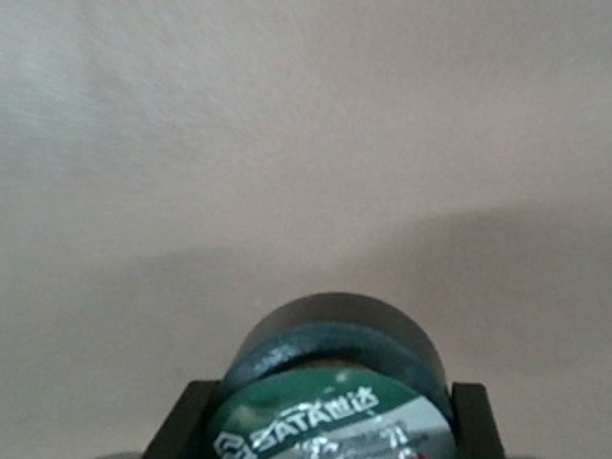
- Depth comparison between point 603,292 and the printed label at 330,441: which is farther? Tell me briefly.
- It would be point 603,292.
